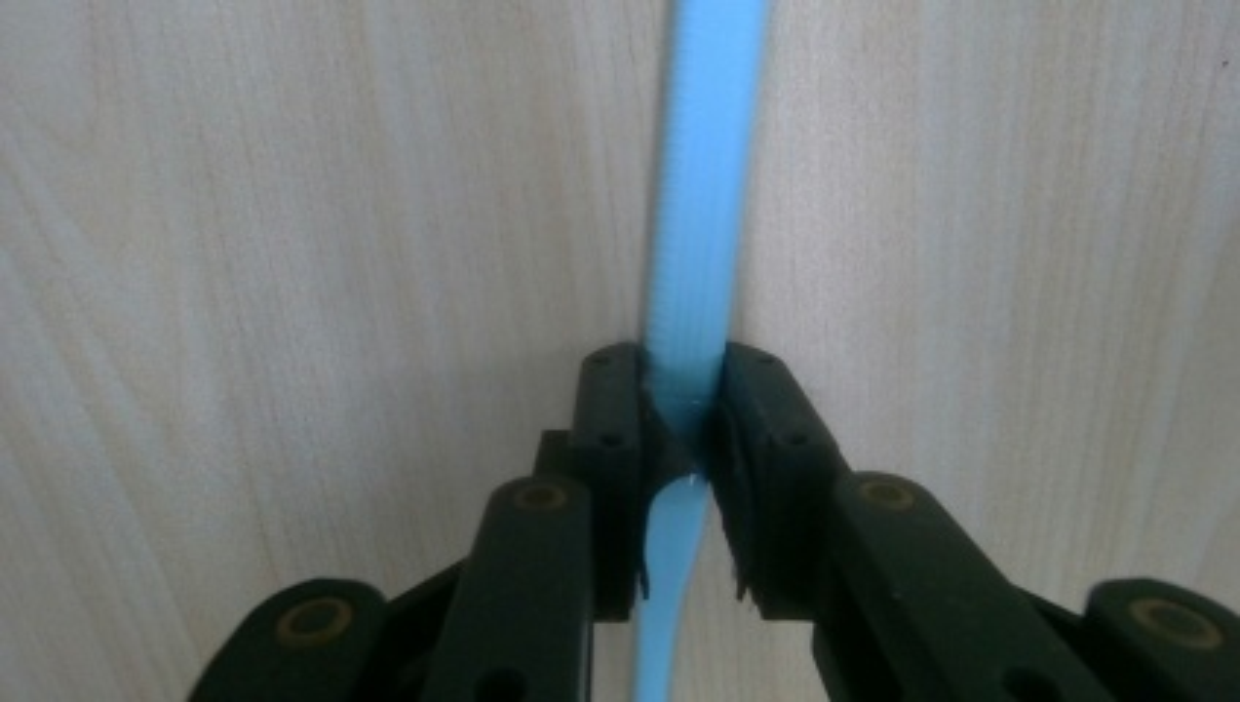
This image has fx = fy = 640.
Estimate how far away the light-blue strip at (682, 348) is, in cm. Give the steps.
Actual size ~ 1.1 cm
Edges: (646, 344), (724, 353)
Size in pixels = sqrt((724 - 646)**2 + (353 - 344)**2) = 79 px
Distance from the camera = focal length * actual size / size in pixels = 640 * 1.1 / 79 = 8.9 cm
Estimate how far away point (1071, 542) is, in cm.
12.5
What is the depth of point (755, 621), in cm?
12.9
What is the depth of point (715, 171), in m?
0.086
